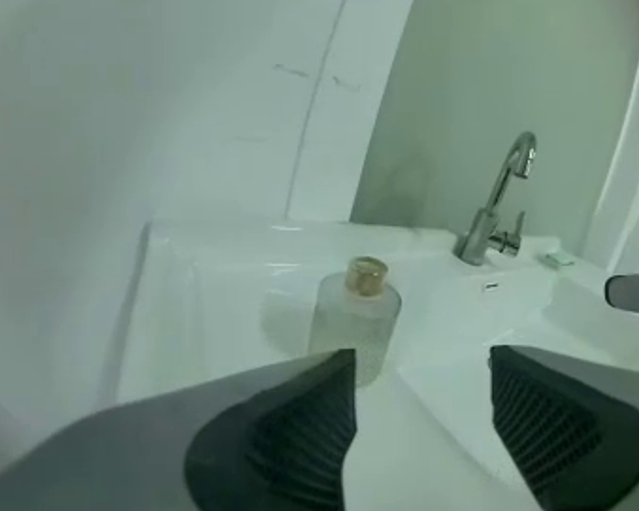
**For this image, determine the depth of the surface at column 349, row 93. Give it in millimetres.**
352 mm

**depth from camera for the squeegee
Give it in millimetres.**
I'd need a view that shows the squeegee, and this one doesn't.

